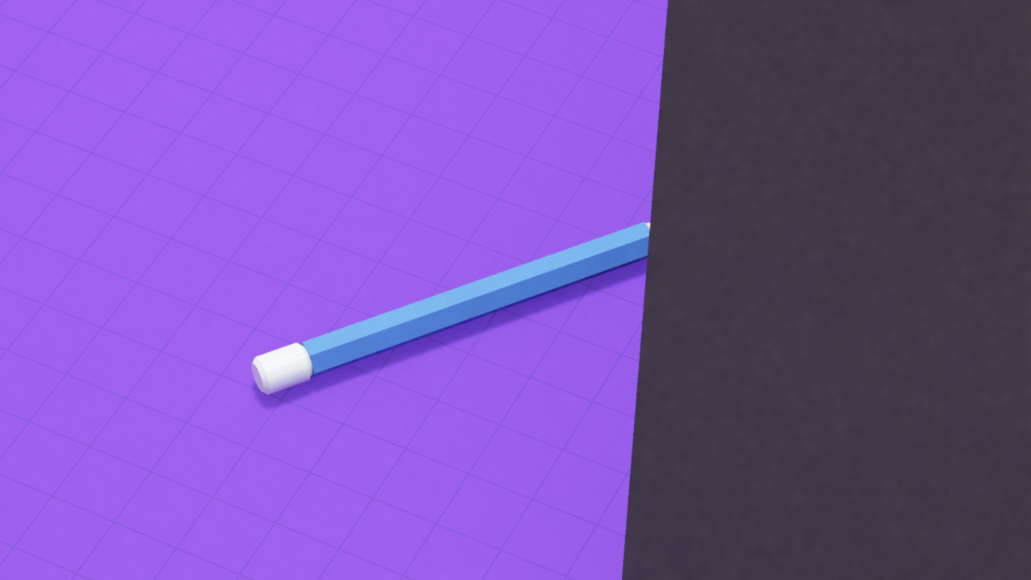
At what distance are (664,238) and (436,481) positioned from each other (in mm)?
141

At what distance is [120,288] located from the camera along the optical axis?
67.9 cm

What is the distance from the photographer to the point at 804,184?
1.629 ft

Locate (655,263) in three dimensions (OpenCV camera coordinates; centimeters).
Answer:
(2.3, -0.4, 52.5)

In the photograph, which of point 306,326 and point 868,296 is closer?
point 868,296

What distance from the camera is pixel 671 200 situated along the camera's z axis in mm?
512

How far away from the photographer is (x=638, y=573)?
588 mm

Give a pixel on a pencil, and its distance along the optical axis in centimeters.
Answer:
(449, 309), 66.7 centimeters

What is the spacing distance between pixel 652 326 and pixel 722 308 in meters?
0.016

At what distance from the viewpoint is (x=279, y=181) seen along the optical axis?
27.61 inches

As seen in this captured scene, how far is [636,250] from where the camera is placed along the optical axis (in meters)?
0.682

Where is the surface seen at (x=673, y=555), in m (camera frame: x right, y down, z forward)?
(0.029, 0.049, 0.579)

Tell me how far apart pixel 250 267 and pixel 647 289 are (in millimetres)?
174

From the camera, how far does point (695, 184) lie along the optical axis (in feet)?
1.664

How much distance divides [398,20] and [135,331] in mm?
112

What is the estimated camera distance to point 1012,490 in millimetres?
527

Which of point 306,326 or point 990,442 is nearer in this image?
point 990,442

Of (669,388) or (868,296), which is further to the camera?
(669,388)
